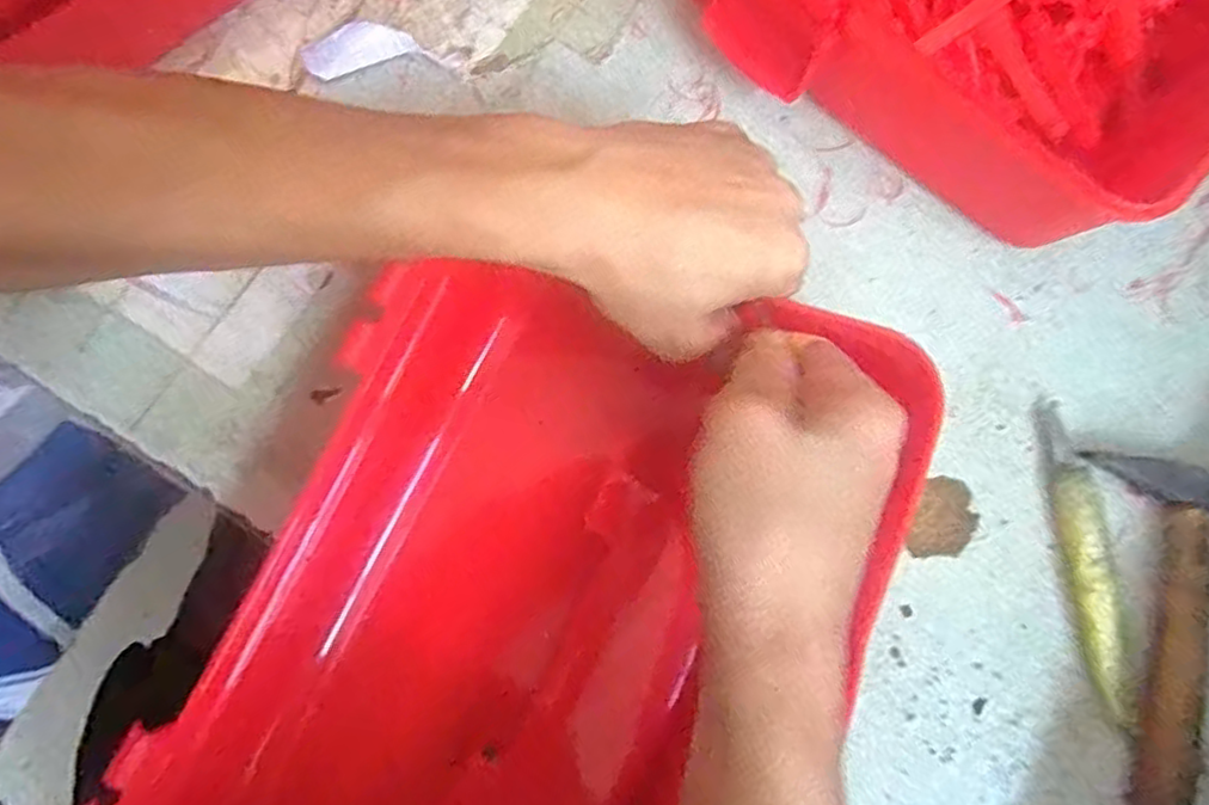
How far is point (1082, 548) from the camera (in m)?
0.332
